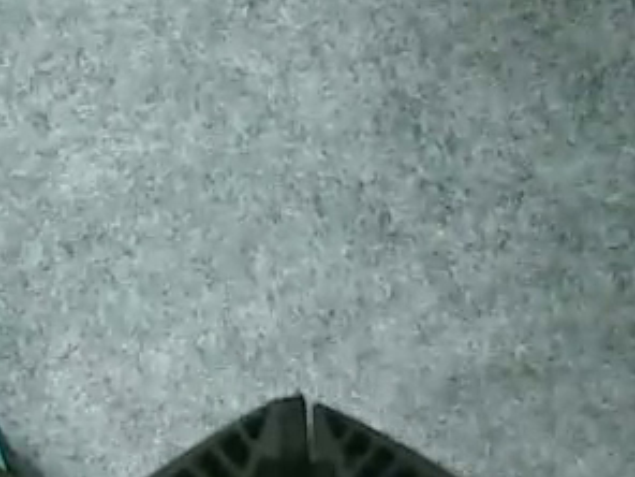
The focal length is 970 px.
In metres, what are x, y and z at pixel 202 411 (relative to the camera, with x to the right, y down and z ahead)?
(-0.030, 0.046, 0.260)

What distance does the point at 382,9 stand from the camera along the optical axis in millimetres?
238

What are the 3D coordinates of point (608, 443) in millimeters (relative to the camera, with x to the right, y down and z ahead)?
(77, 55, 258)

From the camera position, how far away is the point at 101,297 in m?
0.256

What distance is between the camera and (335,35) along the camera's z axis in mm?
240

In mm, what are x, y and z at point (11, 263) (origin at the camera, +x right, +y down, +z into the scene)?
(-79, 6, 255)

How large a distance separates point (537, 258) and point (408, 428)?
5.6 cm

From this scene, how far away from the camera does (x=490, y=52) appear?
0.783ft

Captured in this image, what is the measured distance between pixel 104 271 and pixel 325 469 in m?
0.149

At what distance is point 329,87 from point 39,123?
0.241ft

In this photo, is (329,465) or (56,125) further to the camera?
(56,125)

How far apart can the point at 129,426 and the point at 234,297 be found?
1.78 inches

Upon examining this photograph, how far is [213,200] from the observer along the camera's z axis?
0.249 m

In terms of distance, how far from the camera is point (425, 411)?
0.257 metres

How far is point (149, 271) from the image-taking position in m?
0.254

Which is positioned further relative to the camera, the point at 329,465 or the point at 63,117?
the point at 63,117

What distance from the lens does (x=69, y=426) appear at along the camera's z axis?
0.859 ft

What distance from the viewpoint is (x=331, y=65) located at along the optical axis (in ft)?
0.791

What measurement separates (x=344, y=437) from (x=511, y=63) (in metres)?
0.142

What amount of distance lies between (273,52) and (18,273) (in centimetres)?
8.7
